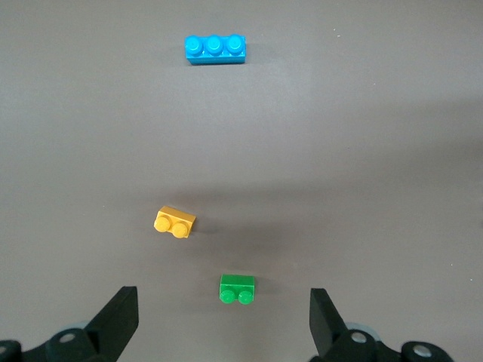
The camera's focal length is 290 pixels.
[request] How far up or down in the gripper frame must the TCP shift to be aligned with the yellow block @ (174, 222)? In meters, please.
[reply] For the arm to point straight at the yellow block @ (174, 222), its up/down shift in the end effector's frame is 0.033 m down.
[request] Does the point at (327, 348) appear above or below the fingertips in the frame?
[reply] The point at (327, 348) appears below the fingertips in the frame.
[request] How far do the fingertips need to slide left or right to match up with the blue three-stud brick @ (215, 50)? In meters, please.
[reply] Best guess: 0.034 m left.
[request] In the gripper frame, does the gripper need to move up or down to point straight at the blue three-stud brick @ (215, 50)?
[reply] It's up in the gripper's frame.
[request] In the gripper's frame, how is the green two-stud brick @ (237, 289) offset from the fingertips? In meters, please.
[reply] It's 0.002 m left, 0.158 m down and 0.350 m forward in the gripper's frame.
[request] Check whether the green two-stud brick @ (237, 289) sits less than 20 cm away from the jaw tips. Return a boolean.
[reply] False
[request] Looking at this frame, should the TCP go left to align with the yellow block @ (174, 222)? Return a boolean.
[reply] True
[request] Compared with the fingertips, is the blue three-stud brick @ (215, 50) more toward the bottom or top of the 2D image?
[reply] The blue three-stud brick @ (215, 50) is nearer the top of the 2D image than the fingertips.
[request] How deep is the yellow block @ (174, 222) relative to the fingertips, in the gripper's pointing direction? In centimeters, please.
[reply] 33.5 cm along the approach axis.
